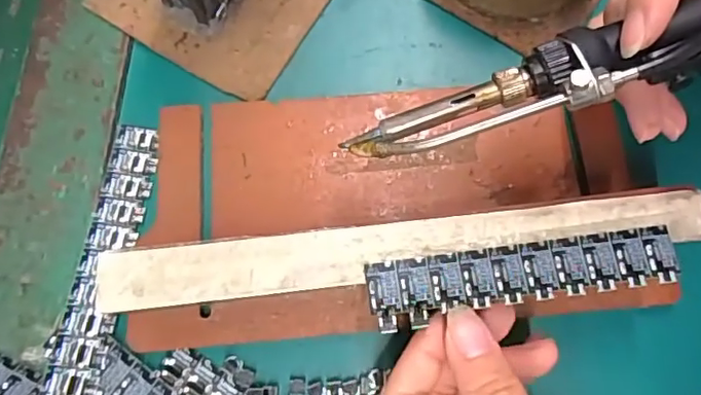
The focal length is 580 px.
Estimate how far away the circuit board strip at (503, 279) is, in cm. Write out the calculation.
Edge pixels: (369, 301), (677, 259)
True size ≈ 10.8 cm
Size in the image = √((677 − 369)² + (301 − 259)²) = 311 px
Depth = focal length × true size ÷ size in the image = 580 × 10.8 ÷ 311 = 20.1 cm
